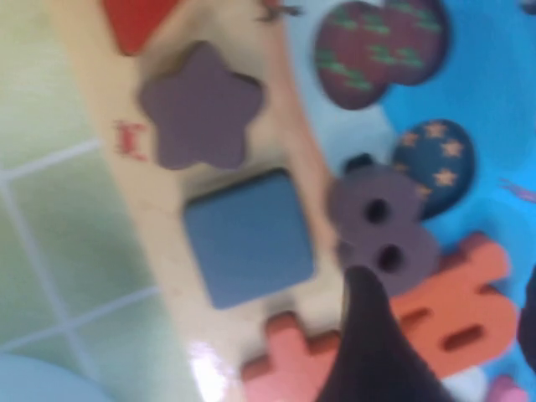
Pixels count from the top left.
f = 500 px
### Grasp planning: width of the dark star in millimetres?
I'd estimate 31mm.

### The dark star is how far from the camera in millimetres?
134mm from the camera.

